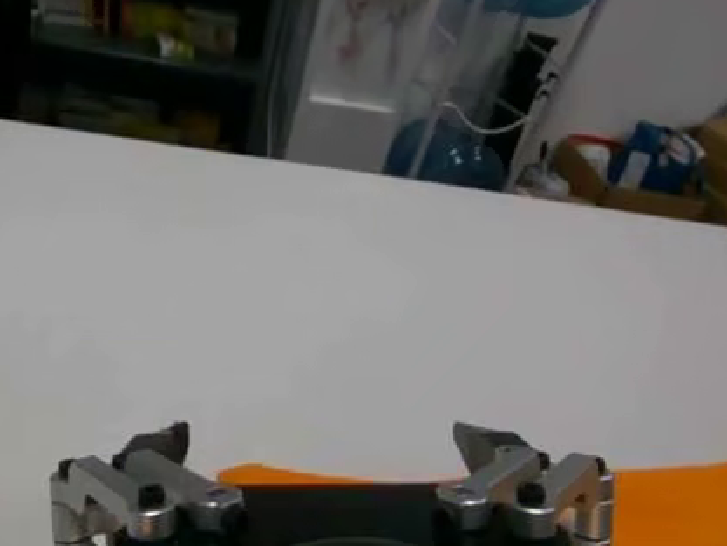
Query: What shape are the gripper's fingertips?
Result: Angular and tapered
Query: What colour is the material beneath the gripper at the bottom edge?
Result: It is bright orange.
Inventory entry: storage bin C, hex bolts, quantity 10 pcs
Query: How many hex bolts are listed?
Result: The entry lists 10 pcs of hex bolts.
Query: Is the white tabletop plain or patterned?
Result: The white tabletop is plain, with no clear pattern.
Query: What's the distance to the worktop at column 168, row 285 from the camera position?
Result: 30.4 cm
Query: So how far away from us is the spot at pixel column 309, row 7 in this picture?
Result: 139.3 cm
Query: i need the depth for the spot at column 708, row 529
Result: 28.4 cm
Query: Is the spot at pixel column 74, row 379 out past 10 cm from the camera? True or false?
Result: true
